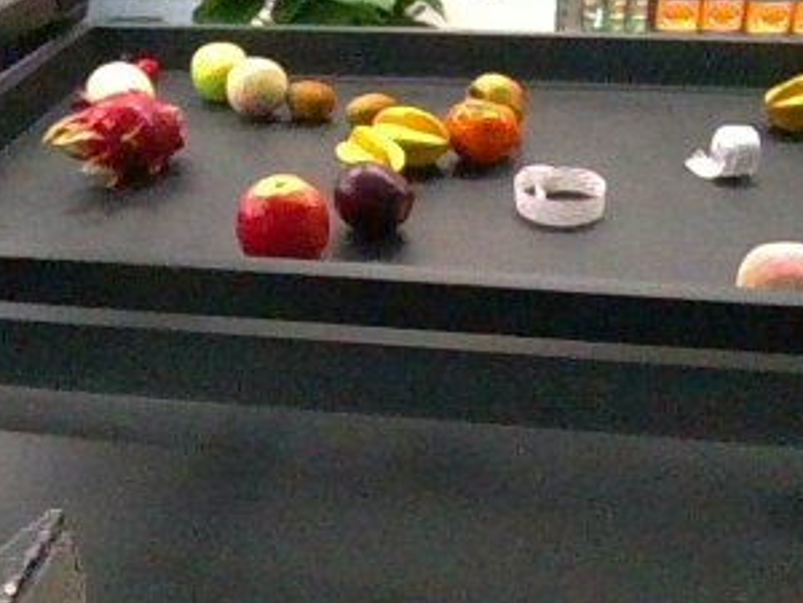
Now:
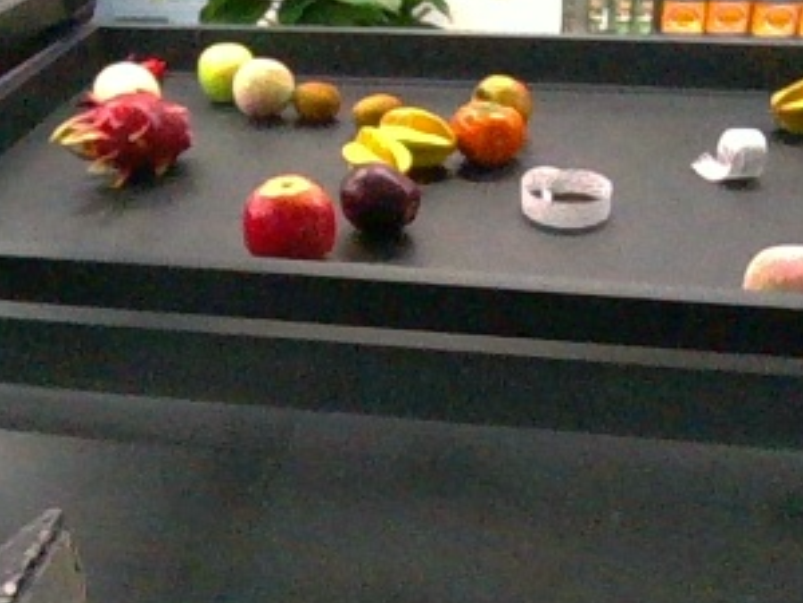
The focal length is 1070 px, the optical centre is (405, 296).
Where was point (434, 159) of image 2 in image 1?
[428, 158]
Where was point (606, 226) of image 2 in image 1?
[600, 224]
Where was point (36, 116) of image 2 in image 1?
[29, 116]
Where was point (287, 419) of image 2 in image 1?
[281, 419]
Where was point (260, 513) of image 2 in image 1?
[255, 513]
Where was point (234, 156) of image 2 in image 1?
[227, 156]
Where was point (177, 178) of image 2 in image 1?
[171, 177]
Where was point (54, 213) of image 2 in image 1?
[48, 213]
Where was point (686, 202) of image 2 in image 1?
[680, 199]
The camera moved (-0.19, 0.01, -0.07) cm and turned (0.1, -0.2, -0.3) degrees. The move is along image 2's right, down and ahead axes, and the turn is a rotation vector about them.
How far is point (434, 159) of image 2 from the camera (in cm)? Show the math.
Match in image 1: (428, 158)
Lens distortion: small
With the camera's turn undone = (428, 158) rotated by (-0.1, 0.2, 0.3) degrees = (432, 160)
Shift in x = 432 - 434 = -2 px, too small to triangulate
Estimated depth ~ 128.0 cm
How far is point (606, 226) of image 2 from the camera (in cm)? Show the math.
Match in image 1: (600, 224)
Lens distortion: small
With the camera's turn undone = (600, 224) rotated by (-0.1, 0.2, 0.3) degrees = (604, 227)
Shift in x = 604 - 606 = -2 px, too small to triangulate
Estimated depth ~ 114.3 cm
